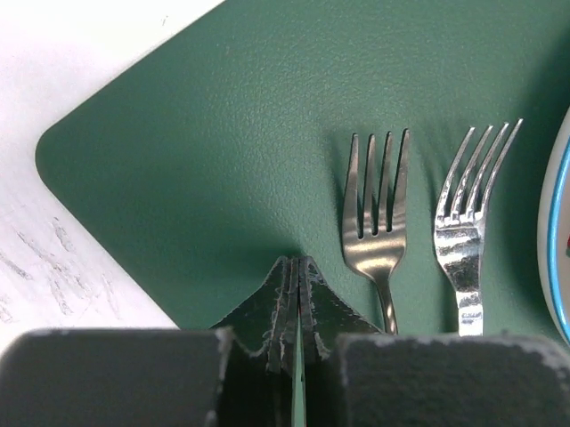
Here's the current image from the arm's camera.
> What's the camera's distance to the surface at [23, 115], in millimetres?
Approximately 129 millimeters.
> How far apart, point to point, are the surface at [389, 214] and the surface at [23, 115], in millimetres?
Approximately 136 millimeters.
> What depth would a depth sensor at the camera report for the surface at [148, 306], in millimetres?
Approximately 150 millimeters.
> Estimate the distance from the camera to the surface at [530, 179]. (in millimetres)
Approximately 161 millimeters.
> How far does the surface at [77, 406] lie from the point of view of this shot, in millimetres?
Approximately 27 millimeters.
> Could you estimate how far the surface at [389, 214] is from the camera, in millimetres?
Approximately 153 millimeters.
> The surface at [20, 165] is how far from the camera, in millimetres?
Approximately 132 millimeters.
> How far would I have to move to get from the surface at [61, 231] to the surface at [77, 406] in a straight line, in millimetres?
Approximately 130 millimeters.
